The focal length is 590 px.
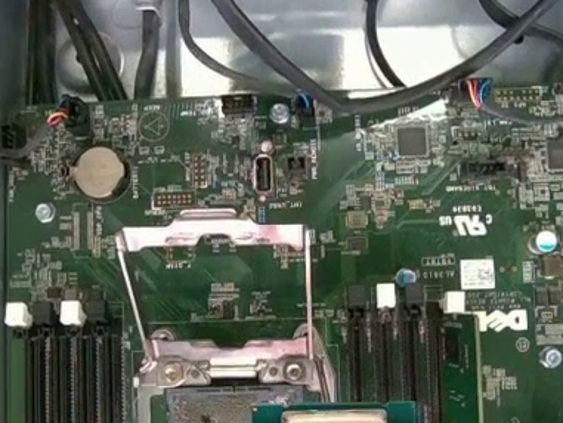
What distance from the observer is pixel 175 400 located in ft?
0.715

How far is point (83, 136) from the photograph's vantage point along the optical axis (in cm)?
24.0

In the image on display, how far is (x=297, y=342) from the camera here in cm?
21.7

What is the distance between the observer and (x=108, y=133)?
239 millimetres

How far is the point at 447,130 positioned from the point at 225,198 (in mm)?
91

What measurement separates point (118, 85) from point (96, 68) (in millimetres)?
11

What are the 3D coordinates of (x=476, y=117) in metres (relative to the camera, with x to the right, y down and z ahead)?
(0.077, -0.037, 0.231)

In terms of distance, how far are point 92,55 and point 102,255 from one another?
8.6 cm

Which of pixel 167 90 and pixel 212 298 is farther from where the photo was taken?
pixel 167 90

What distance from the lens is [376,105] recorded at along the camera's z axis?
0.731 feet

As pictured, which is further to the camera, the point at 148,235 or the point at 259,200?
the point at 259,200

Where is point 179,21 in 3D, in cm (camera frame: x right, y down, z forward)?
(-4.2, -7.8, 24.9)

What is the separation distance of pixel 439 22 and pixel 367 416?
17.1 cm

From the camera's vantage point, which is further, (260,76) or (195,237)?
(260,76)

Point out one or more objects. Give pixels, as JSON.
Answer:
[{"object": "cpu cover", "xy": [216, 235]}]

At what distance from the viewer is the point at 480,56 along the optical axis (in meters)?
0.221

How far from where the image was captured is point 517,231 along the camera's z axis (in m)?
0.223

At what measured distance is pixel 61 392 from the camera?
221 mm
